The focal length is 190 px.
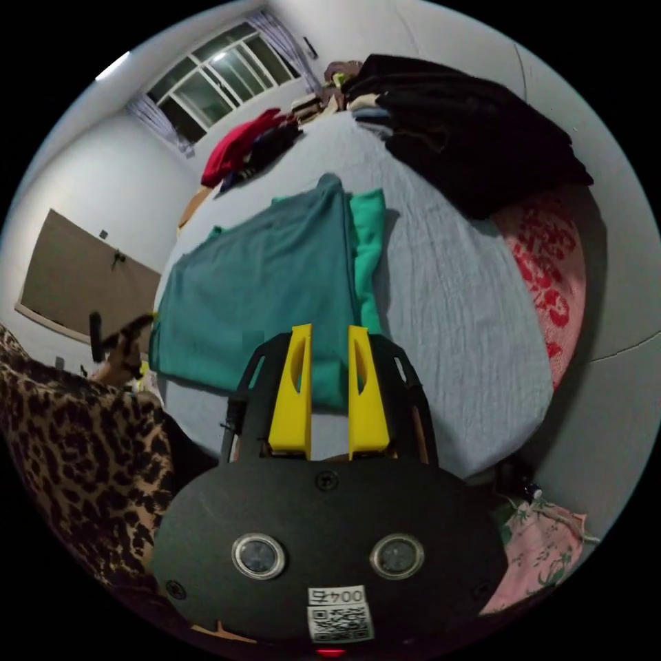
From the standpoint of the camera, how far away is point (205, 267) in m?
0.40

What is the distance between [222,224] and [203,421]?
544mm

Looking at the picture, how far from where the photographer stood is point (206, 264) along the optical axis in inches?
15.71

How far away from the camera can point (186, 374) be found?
311 millimetres

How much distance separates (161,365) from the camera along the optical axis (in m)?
0.36

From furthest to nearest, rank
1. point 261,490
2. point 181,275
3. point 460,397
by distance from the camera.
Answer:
point 181,275
point 460,397
point 261,490

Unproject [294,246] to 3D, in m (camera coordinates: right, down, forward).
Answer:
(-0.060, -0.141, 0.281)

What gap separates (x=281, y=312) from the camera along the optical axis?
0.25 m

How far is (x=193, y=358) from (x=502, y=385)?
472mm

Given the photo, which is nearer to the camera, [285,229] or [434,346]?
[434,346]

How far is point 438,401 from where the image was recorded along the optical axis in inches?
6.96

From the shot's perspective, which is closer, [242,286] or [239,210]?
[242,286]

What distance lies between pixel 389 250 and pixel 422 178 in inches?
7.37

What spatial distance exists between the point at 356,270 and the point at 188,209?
264.4 cm

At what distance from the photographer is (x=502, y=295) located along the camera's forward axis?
0.17m

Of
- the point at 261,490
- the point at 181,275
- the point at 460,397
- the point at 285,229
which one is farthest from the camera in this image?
the point at 181,275

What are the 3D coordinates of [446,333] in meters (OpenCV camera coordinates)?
(0.125, -0.003, 0.191)

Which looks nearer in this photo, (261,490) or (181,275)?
(261,490)

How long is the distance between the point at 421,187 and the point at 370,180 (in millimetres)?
103

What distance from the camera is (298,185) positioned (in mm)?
380

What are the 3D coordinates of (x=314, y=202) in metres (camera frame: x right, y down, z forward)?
(-0.033, -0.240, 0.298)

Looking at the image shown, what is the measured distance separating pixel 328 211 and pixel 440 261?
0.18 metres

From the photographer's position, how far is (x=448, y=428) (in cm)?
16.5
